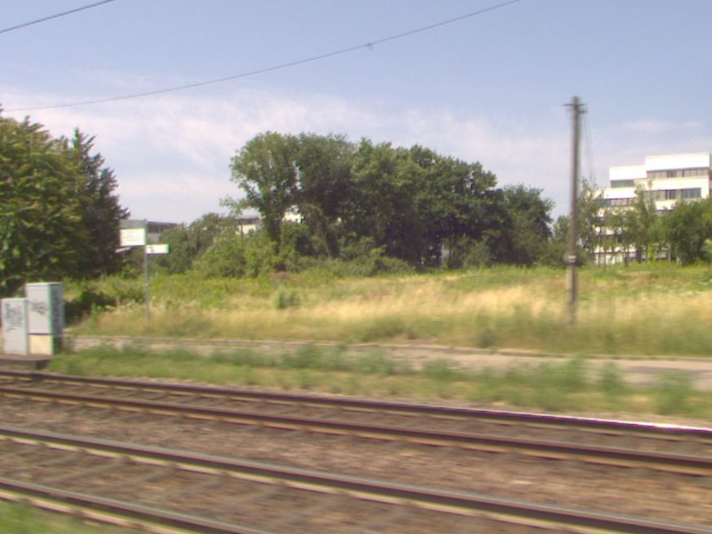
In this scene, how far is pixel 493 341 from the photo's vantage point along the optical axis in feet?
63.1

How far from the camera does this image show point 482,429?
988cm

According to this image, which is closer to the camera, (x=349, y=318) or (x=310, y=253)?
(x=349, y=318)

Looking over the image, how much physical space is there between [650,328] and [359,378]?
8152 mm

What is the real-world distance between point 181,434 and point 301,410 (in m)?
2.32

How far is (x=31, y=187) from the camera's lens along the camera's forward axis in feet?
107

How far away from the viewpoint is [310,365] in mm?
14107

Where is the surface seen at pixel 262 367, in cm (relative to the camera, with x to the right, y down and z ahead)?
(-157, 164, 1456)

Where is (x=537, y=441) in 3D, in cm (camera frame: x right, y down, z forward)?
(194, 180, 894)

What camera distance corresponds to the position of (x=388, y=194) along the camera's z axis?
78.9m

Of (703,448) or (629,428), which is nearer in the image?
(703,448)

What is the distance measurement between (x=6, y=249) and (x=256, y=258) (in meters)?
39.5

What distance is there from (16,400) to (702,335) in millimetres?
12947

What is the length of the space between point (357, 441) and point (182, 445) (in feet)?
6.02

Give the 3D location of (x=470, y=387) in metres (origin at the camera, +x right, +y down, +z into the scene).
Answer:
(1.62, 1.62, 11.81)

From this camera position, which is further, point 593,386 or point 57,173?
point 57,173

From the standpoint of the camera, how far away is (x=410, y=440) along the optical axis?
895 cm

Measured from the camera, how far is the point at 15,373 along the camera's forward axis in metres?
16.0

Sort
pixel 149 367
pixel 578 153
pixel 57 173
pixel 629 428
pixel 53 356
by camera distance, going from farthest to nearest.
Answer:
pixel 57 173, pixel 578 153, pixel 53 356, pixel 149 367, pixel 629 428

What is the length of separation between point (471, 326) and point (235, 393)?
10.5 meters

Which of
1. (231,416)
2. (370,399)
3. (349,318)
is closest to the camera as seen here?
(231,416)

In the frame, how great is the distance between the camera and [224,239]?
259ft

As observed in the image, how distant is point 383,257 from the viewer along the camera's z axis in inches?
2921
